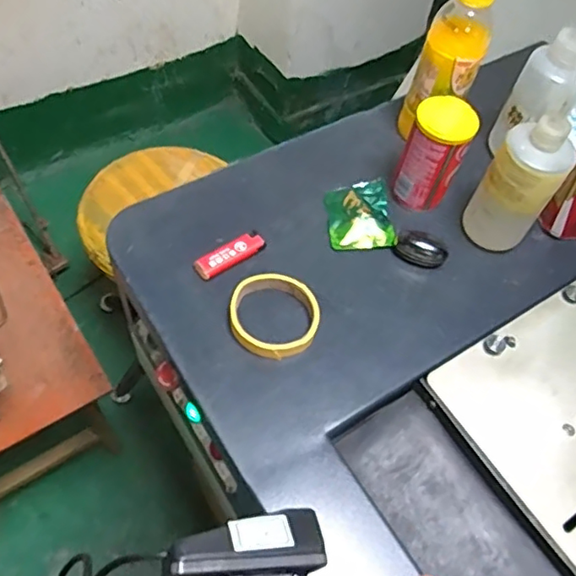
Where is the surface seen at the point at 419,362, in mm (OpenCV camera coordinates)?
(133, 75, 590)

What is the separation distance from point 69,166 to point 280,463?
1.522 m

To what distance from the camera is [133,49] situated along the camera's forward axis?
162.5 cm

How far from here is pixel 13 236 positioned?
1.035 metres

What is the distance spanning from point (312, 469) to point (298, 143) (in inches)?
15.91

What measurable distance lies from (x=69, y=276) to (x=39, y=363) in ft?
2.454

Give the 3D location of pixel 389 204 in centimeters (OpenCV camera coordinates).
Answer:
(12.1, -9.9, 69.3)

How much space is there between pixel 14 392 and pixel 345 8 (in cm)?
127.0

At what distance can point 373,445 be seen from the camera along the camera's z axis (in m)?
0.570

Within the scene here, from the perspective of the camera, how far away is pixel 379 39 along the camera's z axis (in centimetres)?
167.8

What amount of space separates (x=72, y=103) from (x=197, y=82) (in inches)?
15.67

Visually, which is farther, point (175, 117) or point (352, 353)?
point (175, 117)

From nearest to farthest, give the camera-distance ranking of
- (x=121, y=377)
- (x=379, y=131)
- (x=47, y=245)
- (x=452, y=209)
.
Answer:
(x=452, y=209) → (x=379, y=131) → (x=121, y=377) → (x=47, y=245)

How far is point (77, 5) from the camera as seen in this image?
4.776 ft

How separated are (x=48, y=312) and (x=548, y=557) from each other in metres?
0.781

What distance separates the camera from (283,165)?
70.9 centimetres

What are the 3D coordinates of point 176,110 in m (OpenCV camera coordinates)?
(-0.359, -0.570, 1.872)

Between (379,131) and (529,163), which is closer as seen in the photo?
(529,163)

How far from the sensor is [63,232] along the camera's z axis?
170.2 cm

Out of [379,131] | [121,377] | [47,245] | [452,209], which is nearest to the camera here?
[452,209]

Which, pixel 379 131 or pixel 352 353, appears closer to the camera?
pixel 352 353

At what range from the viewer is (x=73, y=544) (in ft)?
4.029

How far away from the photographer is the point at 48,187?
1755 millimetres
